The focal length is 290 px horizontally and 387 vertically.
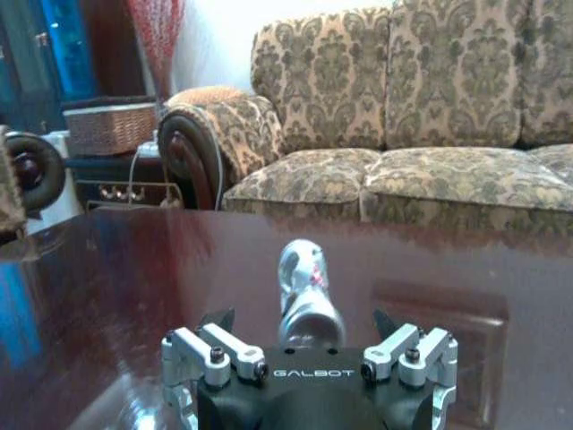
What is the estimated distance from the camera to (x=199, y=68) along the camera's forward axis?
2.138 meters

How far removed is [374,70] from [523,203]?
2.820 ft

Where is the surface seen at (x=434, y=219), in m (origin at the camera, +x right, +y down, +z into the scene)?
(0.410, -0.003, 0.816)

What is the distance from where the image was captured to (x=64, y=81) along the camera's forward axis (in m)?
2.153

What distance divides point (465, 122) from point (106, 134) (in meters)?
1.766

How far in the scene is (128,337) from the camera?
0.343 m

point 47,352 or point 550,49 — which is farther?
point 550,49

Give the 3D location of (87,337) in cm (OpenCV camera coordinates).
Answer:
(-24.5, 10.7, 35.1)

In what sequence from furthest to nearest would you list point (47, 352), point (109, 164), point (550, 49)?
1. point (109, 164)
2. point (550, 49)
3. point (47, 352)

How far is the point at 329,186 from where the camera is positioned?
1010 mm

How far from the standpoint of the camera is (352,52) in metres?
1.436

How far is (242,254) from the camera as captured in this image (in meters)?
0.506

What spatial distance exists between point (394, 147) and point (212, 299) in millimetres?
1204

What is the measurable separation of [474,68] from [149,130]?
65.61 inches

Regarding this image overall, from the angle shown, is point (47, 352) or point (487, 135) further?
point (487, 135)

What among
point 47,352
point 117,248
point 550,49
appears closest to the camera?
point 47,352

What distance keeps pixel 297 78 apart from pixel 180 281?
128.5 centimetres

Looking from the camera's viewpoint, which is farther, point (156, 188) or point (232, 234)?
point (156, 188)

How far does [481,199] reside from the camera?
78.3 centimetres

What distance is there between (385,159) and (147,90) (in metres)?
2.066

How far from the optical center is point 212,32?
2.034 m

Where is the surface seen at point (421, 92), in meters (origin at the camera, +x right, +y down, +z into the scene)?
(0.605, -0.438, 1.325)

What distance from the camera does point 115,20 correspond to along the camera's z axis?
6.976ft
